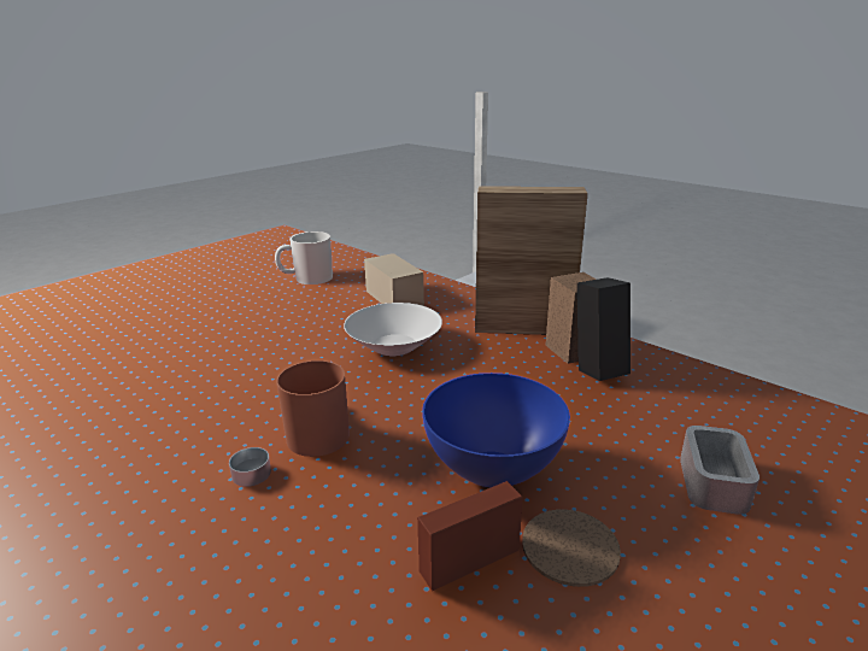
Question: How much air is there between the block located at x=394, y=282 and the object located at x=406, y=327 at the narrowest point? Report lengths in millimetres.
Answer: 48

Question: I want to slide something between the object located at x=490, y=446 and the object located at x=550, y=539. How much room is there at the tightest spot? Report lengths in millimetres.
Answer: 35

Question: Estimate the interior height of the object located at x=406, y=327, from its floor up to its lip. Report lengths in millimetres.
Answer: 38

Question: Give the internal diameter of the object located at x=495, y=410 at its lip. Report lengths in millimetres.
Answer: 147

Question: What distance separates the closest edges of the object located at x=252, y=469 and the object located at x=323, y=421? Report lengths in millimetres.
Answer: 31

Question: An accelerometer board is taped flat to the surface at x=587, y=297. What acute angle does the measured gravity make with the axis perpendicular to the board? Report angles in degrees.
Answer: 90

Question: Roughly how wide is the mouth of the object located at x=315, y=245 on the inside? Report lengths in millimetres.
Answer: 70

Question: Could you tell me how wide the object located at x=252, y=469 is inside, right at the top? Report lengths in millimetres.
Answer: 40

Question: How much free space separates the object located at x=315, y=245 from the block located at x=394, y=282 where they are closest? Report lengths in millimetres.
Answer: 95

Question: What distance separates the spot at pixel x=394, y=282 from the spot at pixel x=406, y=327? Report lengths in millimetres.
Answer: 96

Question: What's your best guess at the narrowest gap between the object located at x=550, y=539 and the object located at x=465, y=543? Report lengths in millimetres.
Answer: 4

